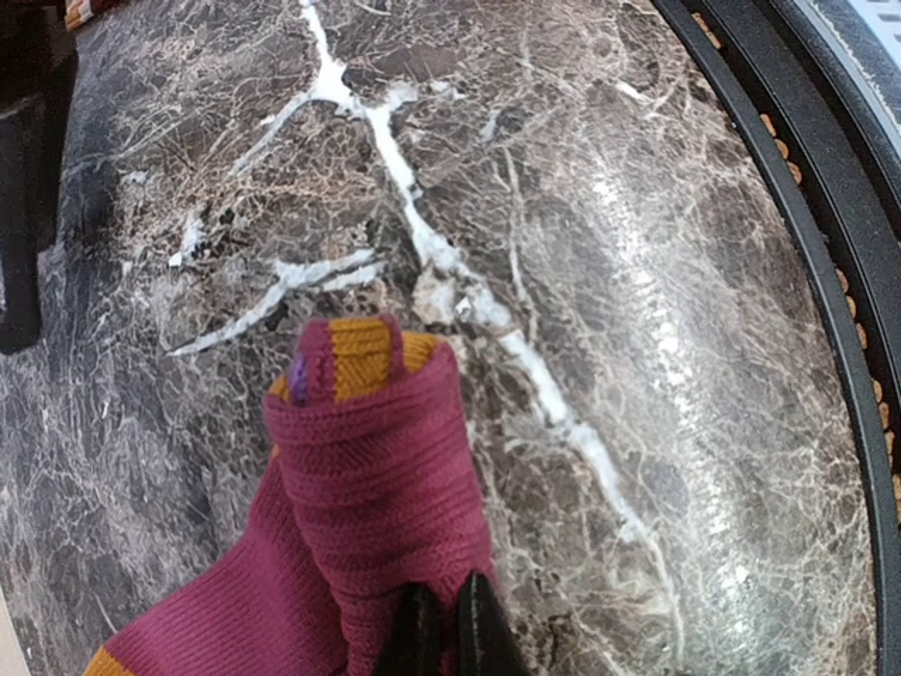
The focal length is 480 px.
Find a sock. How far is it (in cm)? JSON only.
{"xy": [376, 461], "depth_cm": 8.2}
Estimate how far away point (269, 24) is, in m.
0.15
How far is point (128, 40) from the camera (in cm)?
17.7
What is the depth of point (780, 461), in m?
0.10
